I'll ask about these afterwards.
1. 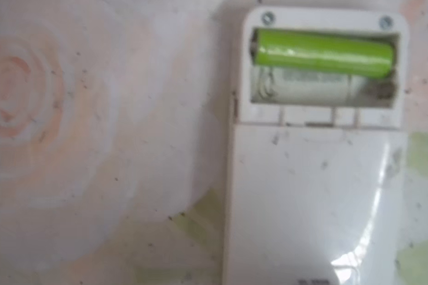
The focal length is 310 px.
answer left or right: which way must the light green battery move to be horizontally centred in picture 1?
Left
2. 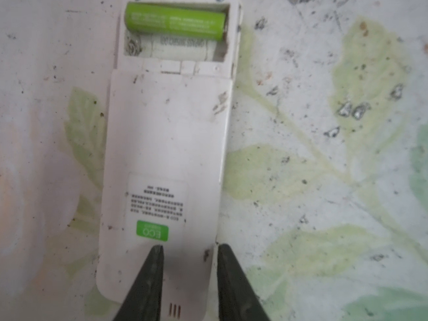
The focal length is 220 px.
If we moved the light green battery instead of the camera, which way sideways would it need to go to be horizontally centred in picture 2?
Right
